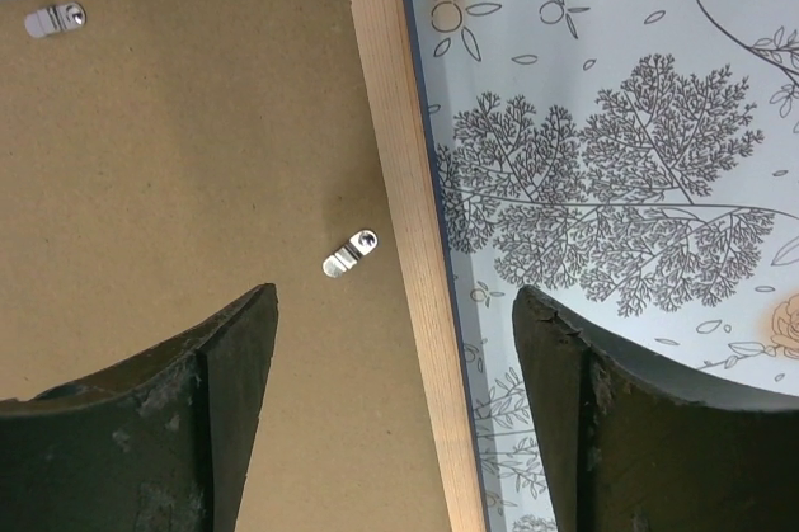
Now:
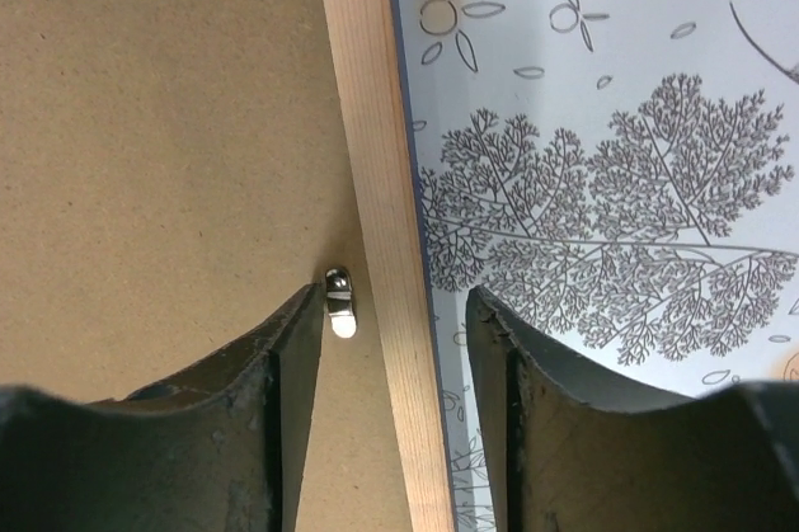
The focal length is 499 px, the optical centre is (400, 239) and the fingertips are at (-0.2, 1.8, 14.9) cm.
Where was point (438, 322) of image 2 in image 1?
[456, 281]
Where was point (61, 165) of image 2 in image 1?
[142, 153]
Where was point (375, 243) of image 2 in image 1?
[398, 207]
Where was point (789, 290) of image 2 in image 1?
[769, 243]
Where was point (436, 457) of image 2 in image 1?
[457, 397]
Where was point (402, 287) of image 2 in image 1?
[422, 244]
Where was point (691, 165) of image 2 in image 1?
[671, 133]
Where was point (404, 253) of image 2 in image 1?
[423, 216]
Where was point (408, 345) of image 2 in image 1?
[428, 295]
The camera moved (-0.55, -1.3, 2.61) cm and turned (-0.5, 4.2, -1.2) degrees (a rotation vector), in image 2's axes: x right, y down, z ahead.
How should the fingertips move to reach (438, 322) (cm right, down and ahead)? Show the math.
Match in image 1: (456, 281)
Lens distortion: small
Corrected for the turn = (456, 281) rotated by (0.5, -4.2, 1.2) degrees = (418, 277)
Parallax in y = 277 - 322 = -45 px
Pixels from centre = 277 - 239 = 38 px
Depth = (focal length × move down - pixels from centre × move ahead) / parallax = (499 × (-1.3) - 38 × 2.61) / (-45) = (-648.7 - 99.18) / (-45) = -747.88 / (-45) = 16.6 cm
Right of the camera = (x - centre x) × depth / focal length = (438 - 400) × 16.6 / 499 = 1.3 cm
Down from the camera = (y - centre y) × depth / focal length = (322 - 239) × 16.6 / 499 = 2.8 cm
From the fingertips = (right, down, depth) - fingertips = (1.3, 2.8, 16.6) - (-0.2, 1.8, 14.9) = (1.5, 1.0, 1.7) cm
Would the fingertips close on that exact spot? no
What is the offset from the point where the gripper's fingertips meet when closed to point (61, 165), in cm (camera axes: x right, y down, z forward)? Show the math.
Match in image 1: (142, 153)
Lens distortion: small
Corrected for the turn = (142, 153) rotated by (0.5, -4.2, 1.2) degrees = (95, 139)
Parallax in x = 95 - 61 = 34 px
Pixels from centre = 95 - 400 = -305 px
Depth = (focal length × move right - pixels from centre × move ahead) / parallax = (499 × (-0.55) - (-305) × 2.61) / 34 = (-274.45 - (-796.05)) / 34 = 521.6 / 34 = 15.3 cm
Right of the camera = (x - centre x) × depth / focal length = (61 - 400) × 15.3 / 499 = -10.4 cm
Down from the camera = (y - centre y) × depth / focal length = (165 - 239) × 15.3 / 499 = -2.3 cm
From the fingertips = (right, down, depth) - fingertips = (-10.4, -2.3, 15.3) - (-0.2, 1.8, 14.9) = (-10.2, -4.1, 0.4) cm
Would the fingertips close on that exact spot? no
